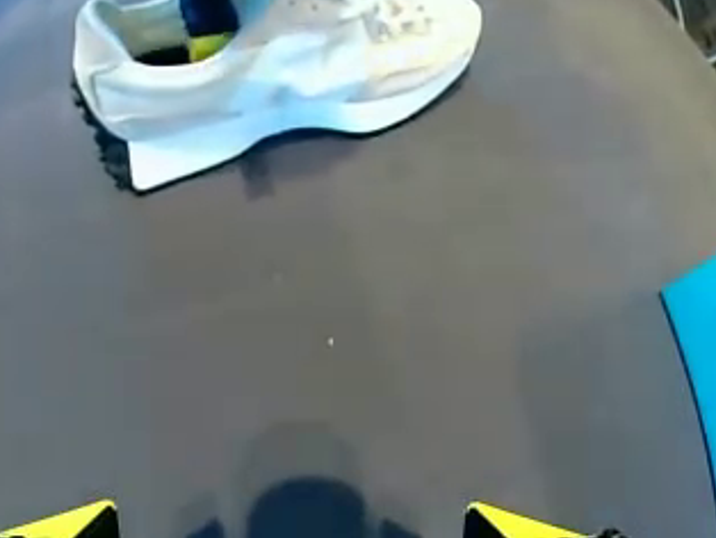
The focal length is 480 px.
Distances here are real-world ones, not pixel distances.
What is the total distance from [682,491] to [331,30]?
1.220 feet

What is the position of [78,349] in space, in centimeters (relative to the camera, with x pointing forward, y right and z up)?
(24.6, -16.4, -4.4)

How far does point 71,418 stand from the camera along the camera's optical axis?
229 millimetres

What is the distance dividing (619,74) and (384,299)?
0.353 meters

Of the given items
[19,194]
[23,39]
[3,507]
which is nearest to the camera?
[3,507]

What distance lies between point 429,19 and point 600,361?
25.1 cm

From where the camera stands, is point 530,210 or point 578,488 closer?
point 578,488

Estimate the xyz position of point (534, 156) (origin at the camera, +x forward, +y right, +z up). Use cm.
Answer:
(33.9, 13.3, 8.7)

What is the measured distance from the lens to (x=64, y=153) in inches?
11.75

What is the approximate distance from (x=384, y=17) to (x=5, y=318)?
30.7 centimetres

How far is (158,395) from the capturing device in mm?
242

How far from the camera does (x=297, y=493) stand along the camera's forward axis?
23.1cm

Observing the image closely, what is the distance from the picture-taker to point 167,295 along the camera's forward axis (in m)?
0.266

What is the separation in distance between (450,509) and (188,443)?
0.149 meters

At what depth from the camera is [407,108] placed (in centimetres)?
32.2

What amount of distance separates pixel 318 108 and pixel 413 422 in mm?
200

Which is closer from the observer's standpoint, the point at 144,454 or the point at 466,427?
the point at 144,454

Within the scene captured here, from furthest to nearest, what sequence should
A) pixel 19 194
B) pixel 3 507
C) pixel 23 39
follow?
pixel 23 39
pixel 19 194
pixel 3 507

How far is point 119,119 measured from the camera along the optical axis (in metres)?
0.241

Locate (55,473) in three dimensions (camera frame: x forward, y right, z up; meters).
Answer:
(0.215, -0.171, -0.113)

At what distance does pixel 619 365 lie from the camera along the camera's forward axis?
0.282 metres

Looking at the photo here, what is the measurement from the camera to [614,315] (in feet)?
0.970
